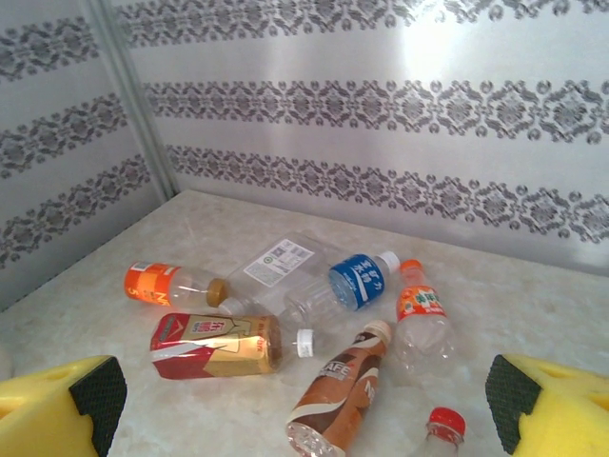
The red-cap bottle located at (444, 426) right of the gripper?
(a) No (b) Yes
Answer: b
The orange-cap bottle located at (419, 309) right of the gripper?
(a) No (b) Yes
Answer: b
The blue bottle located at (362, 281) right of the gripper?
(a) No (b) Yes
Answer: b
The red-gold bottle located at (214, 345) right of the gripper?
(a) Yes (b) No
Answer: b
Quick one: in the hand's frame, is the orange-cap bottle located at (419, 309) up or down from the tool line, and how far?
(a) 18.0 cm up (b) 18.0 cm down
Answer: b
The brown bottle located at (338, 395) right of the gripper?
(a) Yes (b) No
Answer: a
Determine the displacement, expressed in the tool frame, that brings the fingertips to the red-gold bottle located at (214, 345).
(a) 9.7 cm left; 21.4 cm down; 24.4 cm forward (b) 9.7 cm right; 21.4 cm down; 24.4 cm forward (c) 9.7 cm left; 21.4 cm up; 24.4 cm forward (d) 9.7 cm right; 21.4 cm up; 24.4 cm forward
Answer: a
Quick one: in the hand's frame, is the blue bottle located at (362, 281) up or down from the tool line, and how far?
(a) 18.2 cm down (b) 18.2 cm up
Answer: a
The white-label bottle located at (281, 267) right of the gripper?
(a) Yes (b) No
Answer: b
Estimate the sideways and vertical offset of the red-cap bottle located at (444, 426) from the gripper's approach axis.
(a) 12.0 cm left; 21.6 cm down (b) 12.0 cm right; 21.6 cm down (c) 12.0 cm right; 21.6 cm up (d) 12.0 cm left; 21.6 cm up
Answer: b
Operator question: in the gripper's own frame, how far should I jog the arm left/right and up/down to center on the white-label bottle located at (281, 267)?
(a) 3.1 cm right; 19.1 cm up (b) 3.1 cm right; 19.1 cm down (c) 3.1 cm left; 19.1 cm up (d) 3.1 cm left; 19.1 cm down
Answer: d
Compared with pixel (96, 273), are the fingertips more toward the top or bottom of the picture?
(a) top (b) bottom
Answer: b
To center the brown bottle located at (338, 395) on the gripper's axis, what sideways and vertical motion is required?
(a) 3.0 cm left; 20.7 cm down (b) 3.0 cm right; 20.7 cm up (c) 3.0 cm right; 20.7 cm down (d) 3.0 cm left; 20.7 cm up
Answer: c
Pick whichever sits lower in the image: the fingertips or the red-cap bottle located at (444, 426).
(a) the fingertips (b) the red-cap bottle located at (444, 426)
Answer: b
